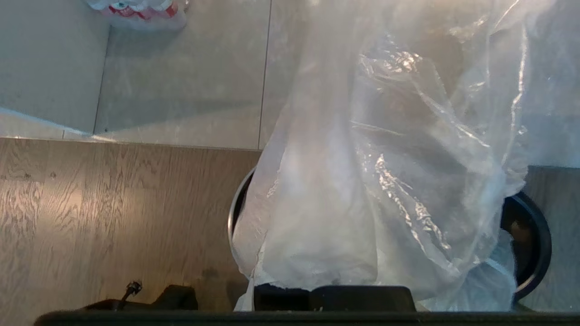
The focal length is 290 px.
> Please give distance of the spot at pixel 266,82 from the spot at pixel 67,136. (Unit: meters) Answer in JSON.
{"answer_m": 0.633}
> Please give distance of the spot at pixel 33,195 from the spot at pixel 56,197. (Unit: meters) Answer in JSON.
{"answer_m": 0.075}
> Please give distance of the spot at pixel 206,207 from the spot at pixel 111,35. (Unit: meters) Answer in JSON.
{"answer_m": 0.629}
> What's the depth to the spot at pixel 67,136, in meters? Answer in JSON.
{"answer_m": 0.886}
